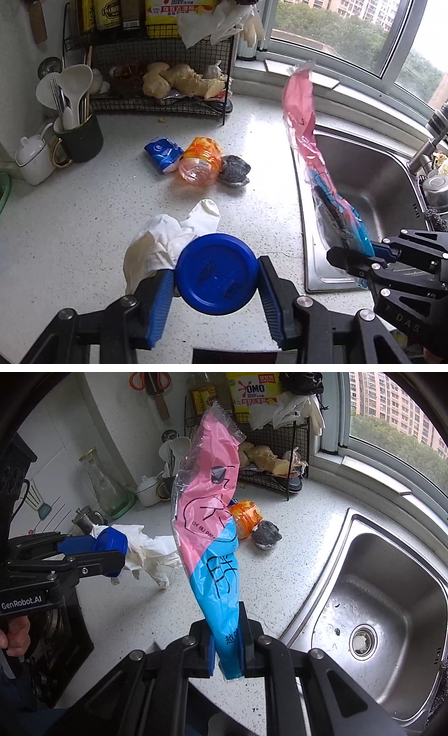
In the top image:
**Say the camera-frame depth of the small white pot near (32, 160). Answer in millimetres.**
About 268 mm

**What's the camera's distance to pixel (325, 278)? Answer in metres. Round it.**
About 0.27 m

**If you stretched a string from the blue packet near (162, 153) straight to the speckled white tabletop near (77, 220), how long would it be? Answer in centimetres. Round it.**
About 18 cm

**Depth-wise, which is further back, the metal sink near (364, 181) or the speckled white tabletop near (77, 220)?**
The metal sink

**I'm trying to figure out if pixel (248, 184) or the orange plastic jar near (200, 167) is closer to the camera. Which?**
The orange plastic jar near (200, 167)

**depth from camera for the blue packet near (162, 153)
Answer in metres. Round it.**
About 0.35 m

